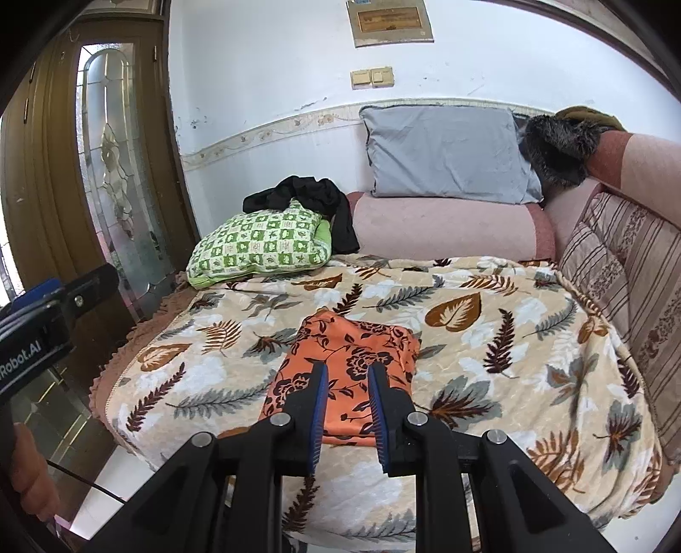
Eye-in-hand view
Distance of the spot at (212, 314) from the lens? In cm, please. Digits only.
71.2

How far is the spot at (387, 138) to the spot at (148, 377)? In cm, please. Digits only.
105.2

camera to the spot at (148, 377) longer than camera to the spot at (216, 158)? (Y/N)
N.

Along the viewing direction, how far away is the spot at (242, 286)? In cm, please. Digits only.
80.2

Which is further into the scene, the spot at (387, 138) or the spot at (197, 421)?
spot at (387, 138)

